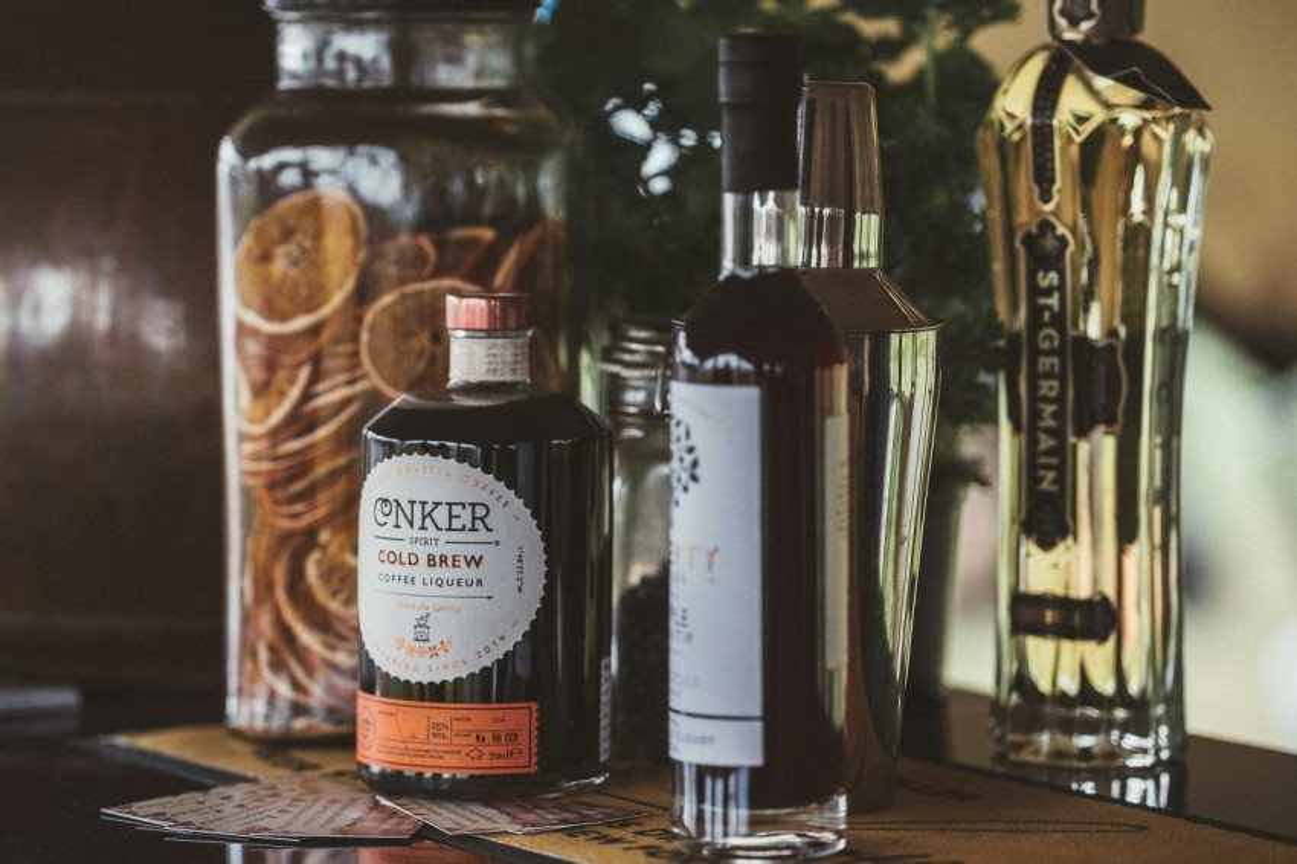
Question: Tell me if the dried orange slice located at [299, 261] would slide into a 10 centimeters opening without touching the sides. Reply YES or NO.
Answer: YES

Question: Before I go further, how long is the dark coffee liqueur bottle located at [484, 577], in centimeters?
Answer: 18.5 centimeters

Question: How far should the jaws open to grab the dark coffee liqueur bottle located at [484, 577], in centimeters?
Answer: 9.2 centimeters

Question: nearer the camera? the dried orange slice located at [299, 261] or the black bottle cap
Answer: the black bottle cap

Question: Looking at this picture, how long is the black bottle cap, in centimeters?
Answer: 5.4 centimeters

